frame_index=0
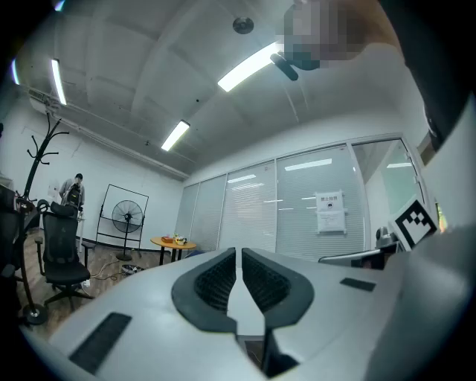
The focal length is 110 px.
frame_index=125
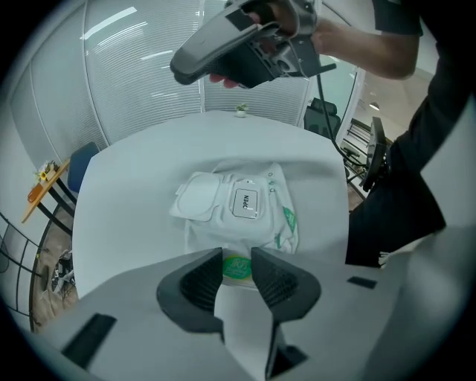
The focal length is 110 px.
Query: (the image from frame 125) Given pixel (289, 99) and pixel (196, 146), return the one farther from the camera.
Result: pixel (289, 99)
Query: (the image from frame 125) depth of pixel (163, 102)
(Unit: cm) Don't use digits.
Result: seventy-four centimetres
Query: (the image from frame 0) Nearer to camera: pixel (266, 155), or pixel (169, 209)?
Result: pixel (266, 155)
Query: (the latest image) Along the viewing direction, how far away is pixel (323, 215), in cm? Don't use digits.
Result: eighteen centimetres
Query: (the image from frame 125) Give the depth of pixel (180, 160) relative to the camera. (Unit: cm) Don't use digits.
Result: twenty-nine centimetres
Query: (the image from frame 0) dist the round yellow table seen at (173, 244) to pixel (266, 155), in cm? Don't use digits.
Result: two hundred fifty-four centimetres
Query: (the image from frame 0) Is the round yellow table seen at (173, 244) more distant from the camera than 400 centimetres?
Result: no
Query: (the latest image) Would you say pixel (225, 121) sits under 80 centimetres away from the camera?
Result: yes
